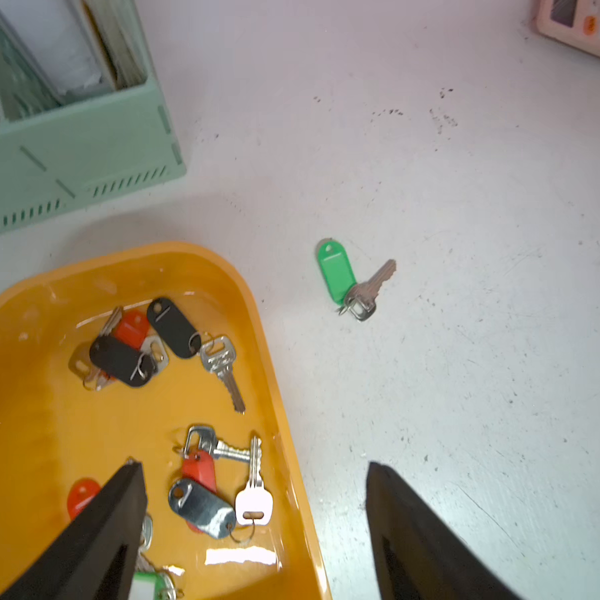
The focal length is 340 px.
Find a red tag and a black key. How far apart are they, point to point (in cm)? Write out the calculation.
Red tag: at (199, 463), depth ≈ 22.8 cm
Black key: at (169, 321), depth ≈ 24.4 cm
Offset in the image plane ≈ 9.2 cm
Depth offset = 24.4 - 22.8 = 1.6 cm
Straight-line distance = √(offset in the image plane² + depth offset²) = √(9.2² + 1.6²) = 9.3 cm
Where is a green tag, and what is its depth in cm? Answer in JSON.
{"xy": [332, 257], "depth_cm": 25.7}
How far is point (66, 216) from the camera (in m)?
0.26
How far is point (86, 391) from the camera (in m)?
0.24
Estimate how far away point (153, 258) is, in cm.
19.3
